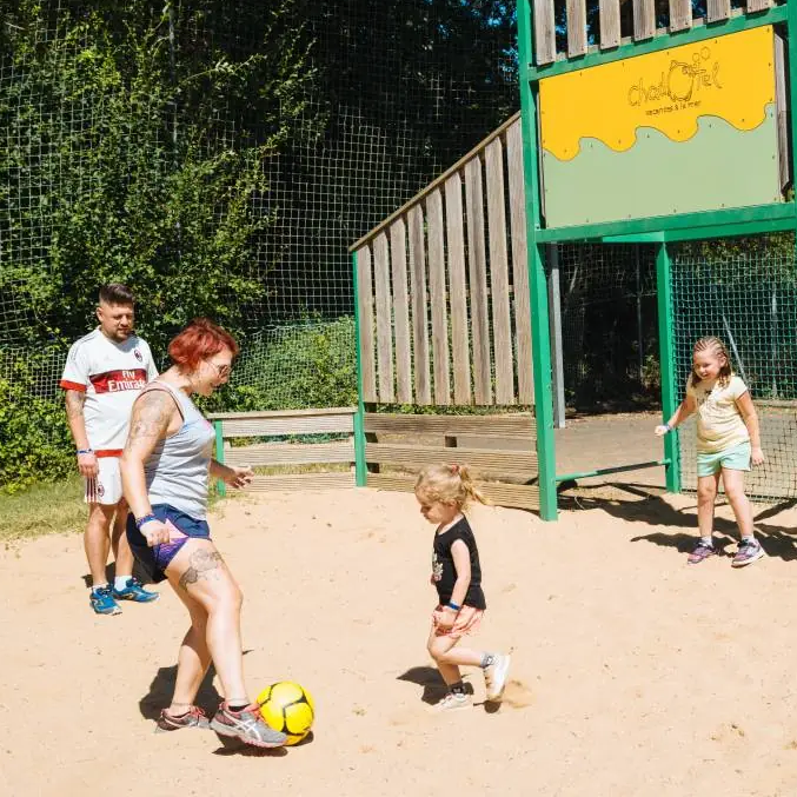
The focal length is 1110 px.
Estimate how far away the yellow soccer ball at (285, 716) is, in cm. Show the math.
Endpoints: (267, 686), (310, 734)
Physical size ≈ 24.3 cm
Size in pixels = √((310 − 267)² + (734 − 686)²) = 64 px
Depth = focal length × physical size ÷ size in pixels = 1110 × 24.3 ÷ 64 = 421.5 cm
